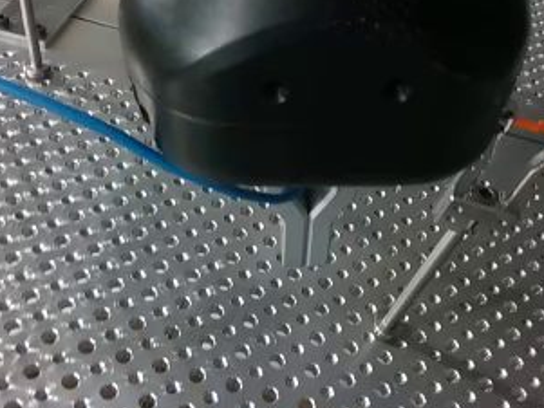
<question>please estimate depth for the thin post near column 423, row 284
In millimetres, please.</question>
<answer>From where the picture was taken, the thin post near column 423, row 284 is about 289 mm away.</answer>
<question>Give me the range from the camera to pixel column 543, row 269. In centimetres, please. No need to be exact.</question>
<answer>From where the picture was taken, pixel column 543, row 269 is about 38 cm away.</answer>
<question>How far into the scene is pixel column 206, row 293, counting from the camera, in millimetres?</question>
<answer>The z-distance from the camera to pixel column 206, row 293 is 326 mm.</answer>
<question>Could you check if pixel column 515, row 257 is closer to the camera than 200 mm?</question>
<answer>no</answer>
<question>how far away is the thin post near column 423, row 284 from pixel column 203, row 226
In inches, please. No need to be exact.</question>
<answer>The estimated distance from the thin post near column 423, row 284 to pixel column 203, row 226 is 6 in.</answer>
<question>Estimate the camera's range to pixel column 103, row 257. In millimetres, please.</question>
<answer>The estimated depth of pixel column 103, row 257 from the camera is 327 mm.</answer>
